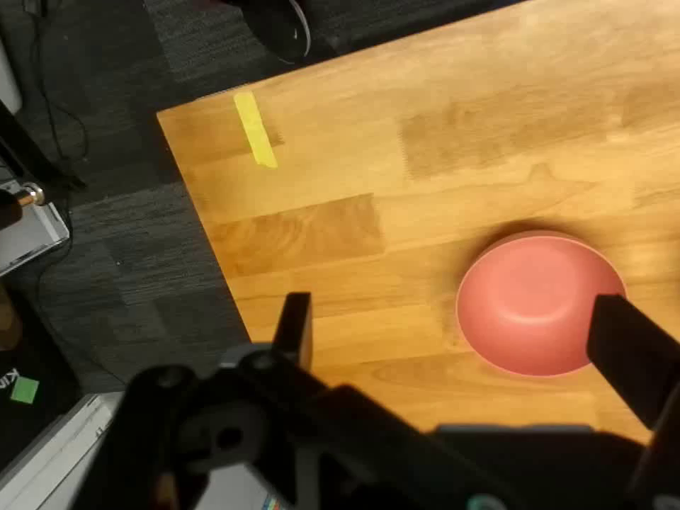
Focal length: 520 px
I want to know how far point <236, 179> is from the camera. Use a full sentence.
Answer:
Point <236, 179> has a depth from the camera of 0.63 m.
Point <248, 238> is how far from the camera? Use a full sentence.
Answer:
Point <248, 238> appears at a camera distance of 0.66 m.
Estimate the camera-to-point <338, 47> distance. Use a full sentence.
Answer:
Point <338, 47> is at a depth of 1.30 m.
